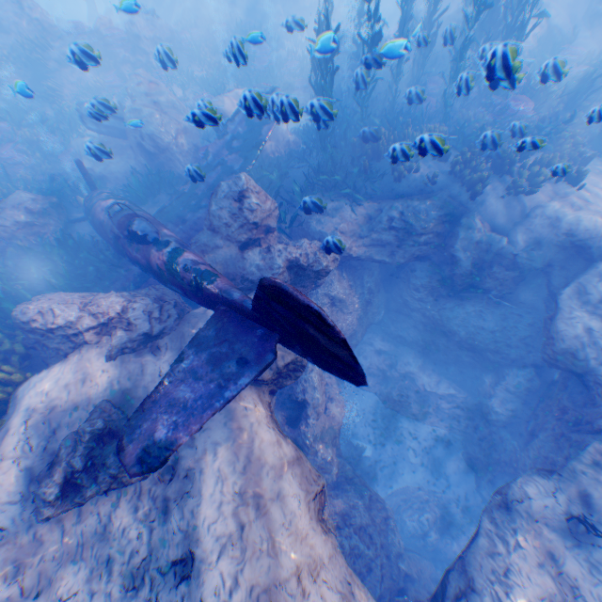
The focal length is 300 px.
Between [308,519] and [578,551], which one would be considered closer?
[308,519]

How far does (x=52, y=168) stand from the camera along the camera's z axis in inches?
542

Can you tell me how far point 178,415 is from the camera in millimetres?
3998

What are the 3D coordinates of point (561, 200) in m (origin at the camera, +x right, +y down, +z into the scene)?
(7.75, -2.98, 8.97)

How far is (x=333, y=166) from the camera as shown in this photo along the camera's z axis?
33.8 feet

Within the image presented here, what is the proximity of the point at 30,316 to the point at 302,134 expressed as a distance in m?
11.4

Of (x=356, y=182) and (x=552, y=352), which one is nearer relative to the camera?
(x=552, y=352)

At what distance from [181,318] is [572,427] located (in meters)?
10.0

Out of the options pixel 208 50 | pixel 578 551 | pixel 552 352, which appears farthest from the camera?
pixel 208 50

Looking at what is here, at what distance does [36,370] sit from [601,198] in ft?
53.0

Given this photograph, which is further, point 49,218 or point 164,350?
point 49,218

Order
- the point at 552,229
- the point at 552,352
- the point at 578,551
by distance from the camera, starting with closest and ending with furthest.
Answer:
the point at 578,551
the point at 552,352
the point at 552,229

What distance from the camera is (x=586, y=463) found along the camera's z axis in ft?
18.5

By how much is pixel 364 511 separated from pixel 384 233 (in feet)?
26.4

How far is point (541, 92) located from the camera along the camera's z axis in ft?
37.4

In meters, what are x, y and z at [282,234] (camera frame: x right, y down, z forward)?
(-0.60, -2.17, 9.86)

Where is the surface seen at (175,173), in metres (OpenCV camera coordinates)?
(-4.93, -5.00, 11.81)

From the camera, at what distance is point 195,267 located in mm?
5605

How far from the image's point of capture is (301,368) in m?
6.37

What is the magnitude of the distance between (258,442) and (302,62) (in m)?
21.6

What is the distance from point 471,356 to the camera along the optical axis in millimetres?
11484

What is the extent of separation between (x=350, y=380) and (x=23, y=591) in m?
5.48

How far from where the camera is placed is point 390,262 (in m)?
9.98
